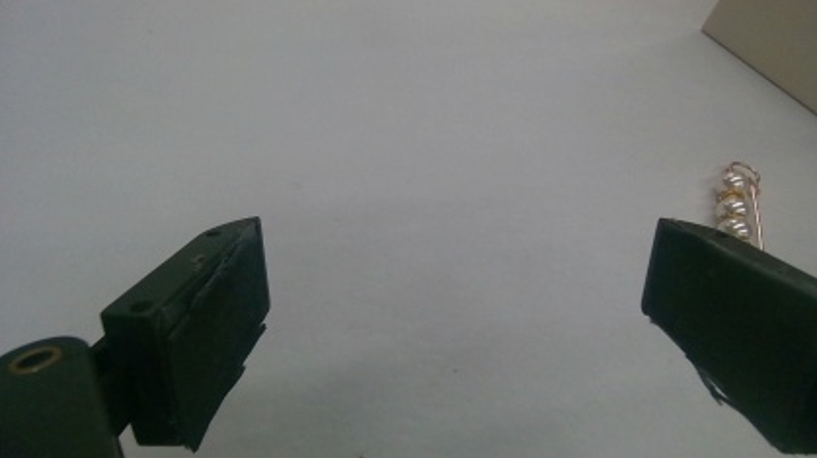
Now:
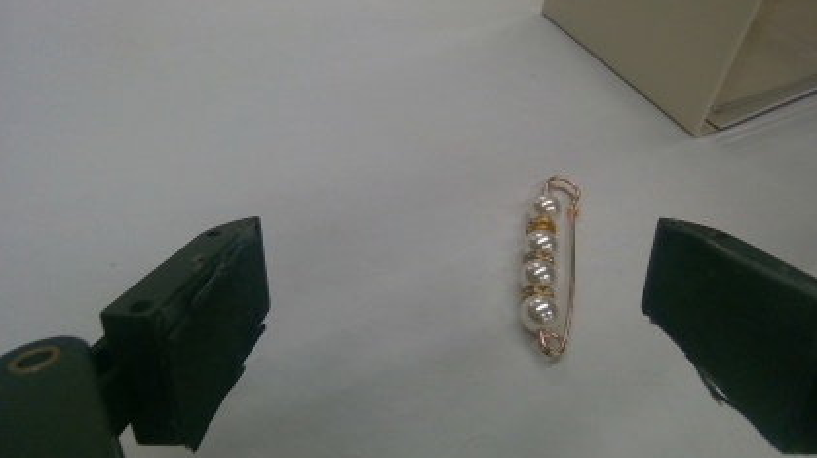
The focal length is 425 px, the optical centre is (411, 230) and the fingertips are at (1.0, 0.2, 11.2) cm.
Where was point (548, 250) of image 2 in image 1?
[742, 213]
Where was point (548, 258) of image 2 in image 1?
[744, 218]
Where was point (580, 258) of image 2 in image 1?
[766, 226]
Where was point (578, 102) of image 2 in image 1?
[746, 107]
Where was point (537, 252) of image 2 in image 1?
[732, 214]
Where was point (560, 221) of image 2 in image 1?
[747, 195]
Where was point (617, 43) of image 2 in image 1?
[784, 60]
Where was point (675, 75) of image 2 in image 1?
out of view
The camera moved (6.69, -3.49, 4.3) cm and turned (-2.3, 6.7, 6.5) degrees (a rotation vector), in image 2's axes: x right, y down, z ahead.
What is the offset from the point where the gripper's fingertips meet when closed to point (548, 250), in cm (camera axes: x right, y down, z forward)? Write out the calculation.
In image 1: (742, 213)
Lens distortion: small
Without the rotation = (742, 213) rotated by (2.3, -6.7, -6.5) degrees = (665, 166)
Shift in x = 665 − 548 = 117 px
Pixels from centre = 665 − 411 = 254 px
Depth = (focal length × move right − pixels from centre × move ahead) ÷ shift = (425 × 6.69 − 254 × 4.3) ÷ 117 = (2843.25 − 1092.2) ÷ 117 = 1751.05 ÷ 117 = 15.0 cm
Right of the camera = (x − centre x) × depth ÷ focal length = (548 − 411) × 15.0 ÷ 425 = 4.8 cm
Down from the camera = (y − centre y) × depth ÷ focal length = (250 − 230) × 15.0 ÷ 425 = 0.7 cm
Offset = (right, down, depth) − fingertips = (4.8, 0.7, 15.0) − (1.0, 0.2, 11.2) = (3.8, 0.5, 3.8) cm
Between the fingers? no
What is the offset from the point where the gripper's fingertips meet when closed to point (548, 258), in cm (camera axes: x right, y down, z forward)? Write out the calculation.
In image 1: (744, 218)
Lens distortion: small
Without the rotation = (744, 218) rotated by (2.3, -6.7, -6.5) degrees = (667, 170)
Shift in x = 667 − 548 = 119 px
Pixels from centre = 667 − 411 = 256 px
Depth = (focal length × move right − pixels from centre × move ahead) ÷ shift = (425 × 6.69 − 256 × 4.3) ÷ 119 = (2843.25 − 1100.8) ÷ 119 = 1742.45 ÷ 119 = 14.6 cm
Right of the camera = (x − centre x) × depth ÷ focal length = (548 − 411) × 14.6 ÷ 425 = 4.7 cm
Down from the camera = (y − centre y) × depth ÷ focal length = (258 − 230) × 14.6 ÷ 425 = 1.0 cm
Offset = (right, down, depth) − fingertips = (4.7, 1.0, 14.6) − (1.0, 0.2, 11.2) = (3.7, 0.8, 3.4) cm
Between the fingers? no
